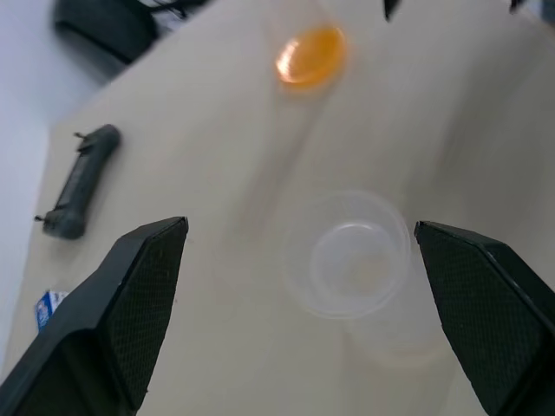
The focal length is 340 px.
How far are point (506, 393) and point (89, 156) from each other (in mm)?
655

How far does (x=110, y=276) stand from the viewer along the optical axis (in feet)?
0.210

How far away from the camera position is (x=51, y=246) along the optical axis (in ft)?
1.948

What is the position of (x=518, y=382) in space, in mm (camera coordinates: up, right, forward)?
(-32, 44, 61)

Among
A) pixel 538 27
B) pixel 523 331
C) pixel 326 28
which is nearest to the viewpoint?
pixel 523 331

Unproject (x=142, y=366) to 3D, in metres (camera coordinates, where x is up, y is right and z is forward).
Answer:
(-0.032, -0.027, 0.070)

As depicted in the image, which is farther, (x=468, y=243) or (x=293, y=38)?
(x=293, y=38)

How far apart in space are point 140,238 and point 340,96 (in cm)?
36.4

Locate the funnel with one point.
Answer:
[347,253]

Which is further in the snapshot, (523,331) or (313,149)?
(313,149)

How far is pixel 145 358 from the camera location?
0.231 feet

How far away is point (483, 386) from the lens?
71 millimetres

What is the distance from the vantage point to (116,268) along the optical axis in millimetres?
66

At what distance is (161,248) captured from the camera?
8.0 cm

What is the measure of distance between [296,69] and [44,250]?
0.527 meters

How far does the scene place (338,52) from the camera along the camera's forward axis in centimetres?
42.0

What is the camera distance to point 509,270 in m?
0.066
